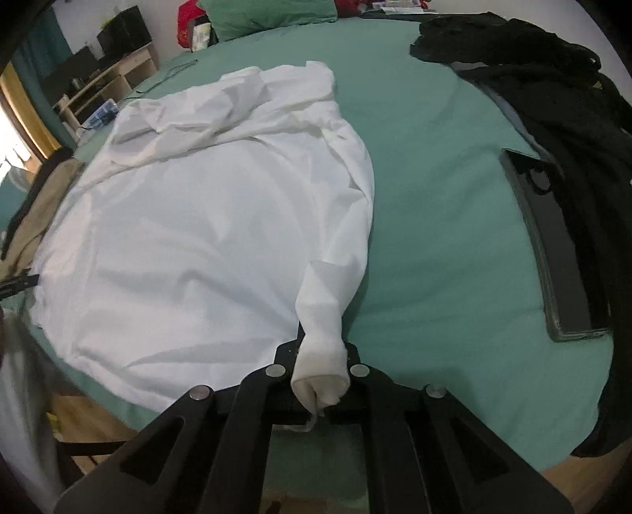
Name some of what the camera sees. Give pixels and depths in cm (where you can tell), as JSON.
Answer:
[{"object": "green pillow", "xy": [268, 14]}, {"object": "green sheet", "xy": [434, 197], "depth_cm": 14.4}, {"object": "dark flat case", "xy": [560, 253]}, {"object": "thick white wad", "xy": [322, 356], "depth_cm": 8.5}]

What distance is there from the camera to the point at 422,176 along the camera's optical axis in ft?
0.503

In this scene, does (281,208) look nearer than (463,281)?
No

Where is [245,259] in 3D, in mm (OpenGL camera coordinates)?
(-44, 2, -148)

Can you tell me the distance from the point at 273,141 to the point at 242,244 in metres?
0.103

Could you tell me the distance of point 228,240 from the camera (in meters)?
0.154

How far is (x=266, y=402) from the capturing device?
2.75 inches

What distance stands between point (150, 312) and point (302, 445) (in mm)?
129

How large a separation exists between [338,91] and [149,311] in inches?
11.68

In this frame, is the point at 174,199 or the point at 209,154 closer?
the point at 174,199

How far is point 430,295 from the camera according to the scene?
0.121 m

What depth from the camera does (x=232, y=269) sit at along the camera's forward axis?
0.145m

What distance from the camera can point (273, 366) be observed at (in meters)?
0.089

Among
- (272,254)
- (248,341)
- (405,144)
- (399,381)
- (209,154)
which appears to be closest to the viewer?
(399,381)

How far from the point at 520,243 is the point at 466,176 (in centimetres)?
6.5

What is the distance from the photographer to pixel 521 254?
0.114 meters

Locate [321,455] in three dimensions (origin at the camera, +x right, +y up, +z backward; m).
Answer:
(0.003, -0.099, -0.095)

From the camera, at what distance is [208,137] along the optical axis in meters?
0.217
